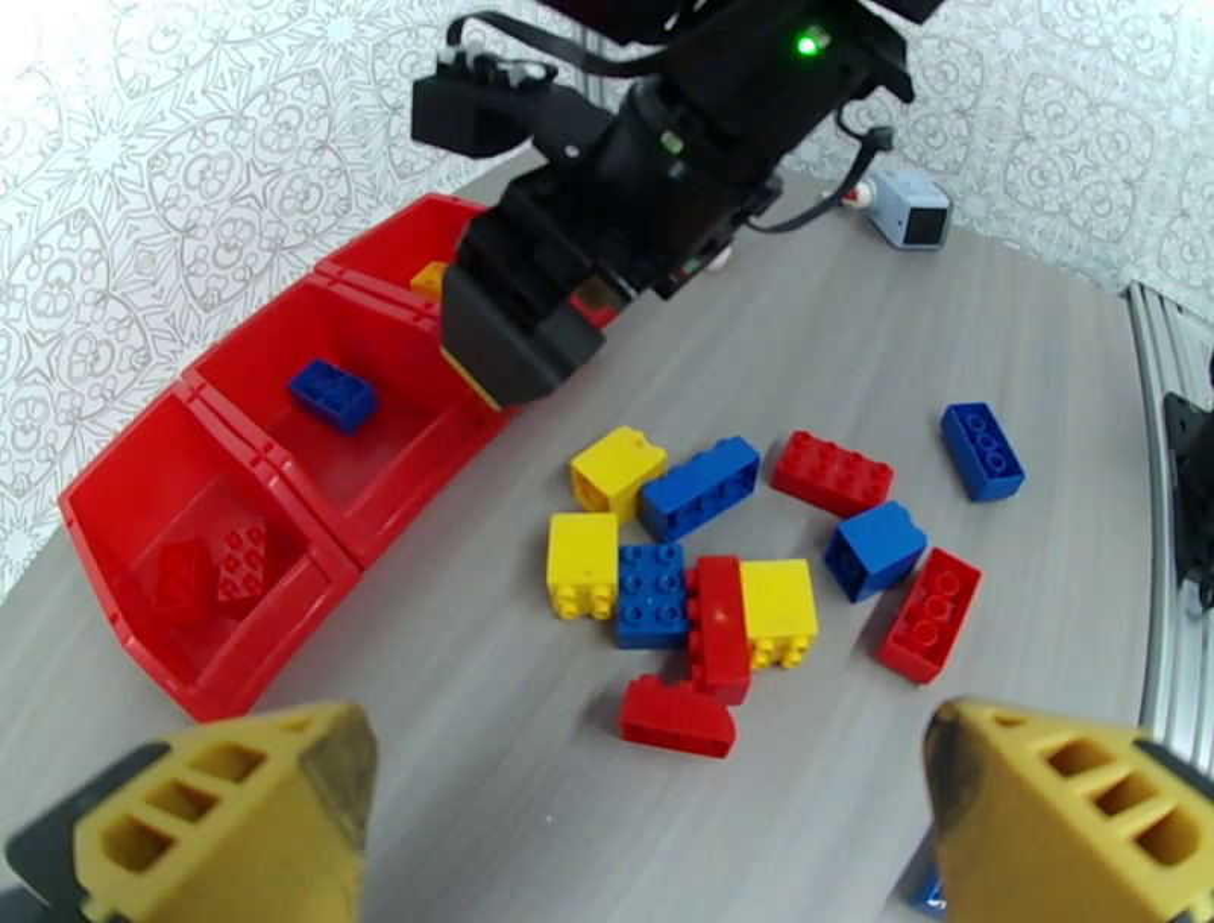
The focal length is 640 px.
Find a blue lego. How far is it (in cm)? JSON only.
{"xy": [874, 550], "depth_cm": 28.8}
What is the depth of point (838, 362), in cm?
42.3
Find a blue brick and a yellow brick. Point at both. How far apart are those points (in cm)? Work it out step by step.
Blue brick: at (713, 478), depth ≈ 31.9 cm
Yellow brick: at (613, 469), depth ≈ 32.5 cm
Gap in the image plane ≈ 5.1 cm
Depth gap = 32.5 − 31.9 = 0.6 cm
Distance = √(gap in the image plane² + depth gap²) = √(5.1² + 0.6²) = 5.1 cm
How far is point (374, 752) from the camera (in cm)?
9.2
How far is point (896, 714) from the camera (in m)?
0.261
